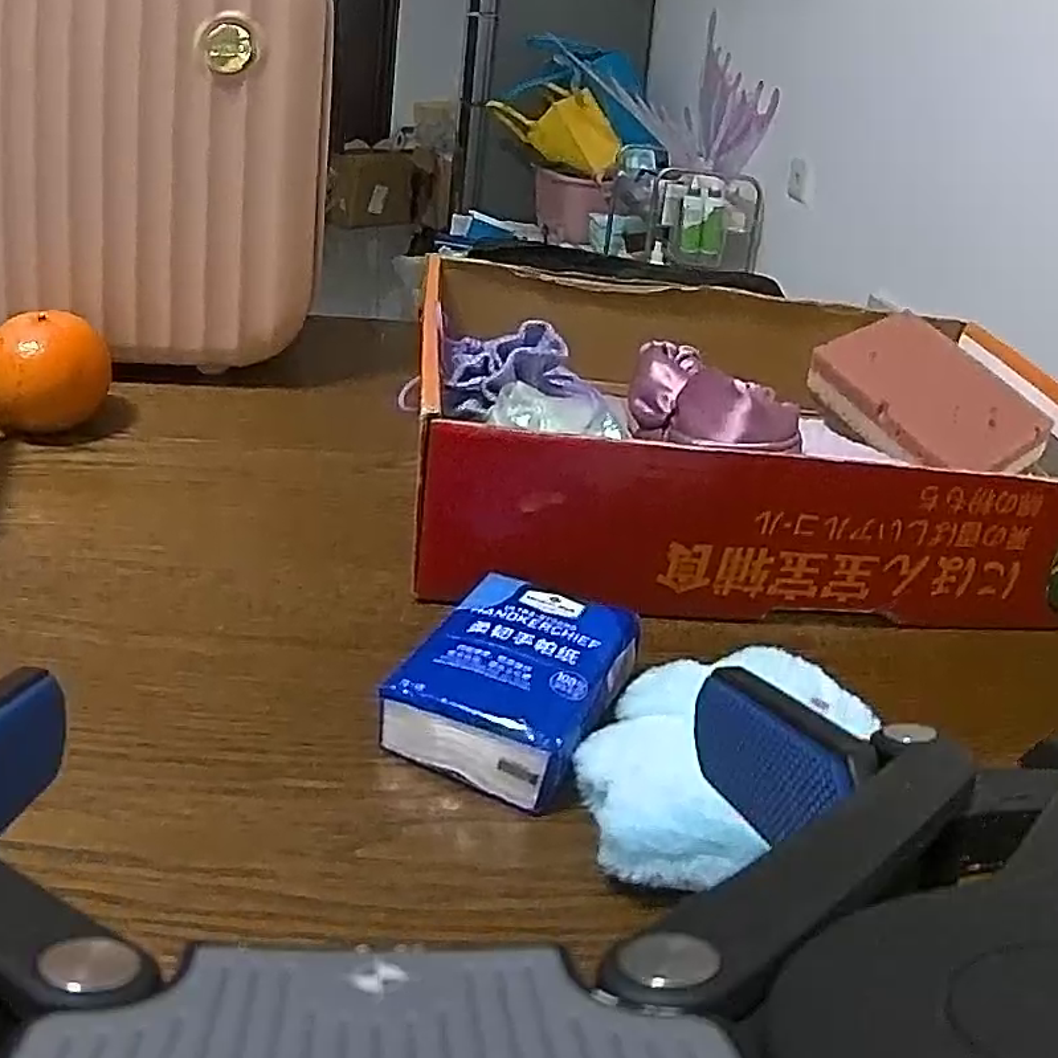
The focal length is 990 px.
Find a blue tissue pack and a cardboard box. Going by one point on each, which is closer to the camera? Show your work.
Blue tissue pack: at (523, 668), depth ~ 27.3 cm
Cardboard box: at (664, 530), depth ~ 32.8 cm
Depths: 27.3 < 32.8
Answer: blue tissue pack
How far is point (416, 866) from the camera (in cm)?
23.7
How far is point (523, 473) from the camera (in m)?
0.322
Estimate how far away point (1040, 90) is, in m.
1.045
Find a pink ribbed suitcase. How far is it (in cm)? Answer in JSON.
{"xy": [74, 106], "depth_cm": 45.1}
